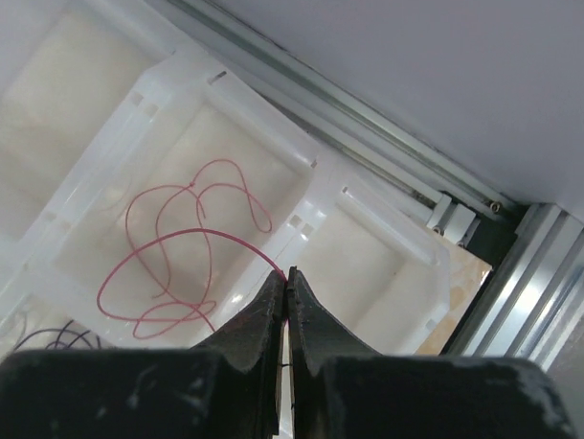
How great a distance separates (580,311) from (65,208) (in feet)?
1.476

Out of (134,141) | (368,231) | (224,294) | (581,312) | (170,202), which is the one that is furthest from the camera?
(581,312)

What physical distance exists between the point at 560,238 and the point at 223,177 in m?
0.317

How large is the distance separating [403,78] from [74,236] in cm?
24.5

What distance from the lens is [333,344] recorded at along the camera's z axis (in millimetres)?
77

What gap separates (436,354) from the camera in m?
0.351

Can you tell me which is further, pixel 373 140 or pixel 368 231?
pixel 373 140

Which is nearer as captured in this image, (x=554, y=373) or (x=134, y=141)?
(x=134, y=141)

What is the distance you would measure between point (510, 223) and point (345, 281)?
0.649 feet

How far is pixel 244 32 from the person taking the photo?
336 mm

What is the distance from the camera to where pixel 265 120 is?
269 millimetres

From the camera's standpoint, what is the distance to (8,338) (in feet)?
0.921

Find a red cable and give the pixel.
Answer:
(173,251)

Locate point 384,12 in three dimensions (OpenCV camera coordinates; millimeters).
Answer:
(52, -116, 211)

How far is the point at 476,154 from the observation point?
12.91 inches

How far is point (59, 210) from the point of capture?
0.225m

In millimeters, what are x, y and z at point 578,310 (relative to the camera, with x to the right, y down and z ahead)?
(281, 89, 358)

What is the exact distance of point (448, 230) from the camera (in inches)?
14.01
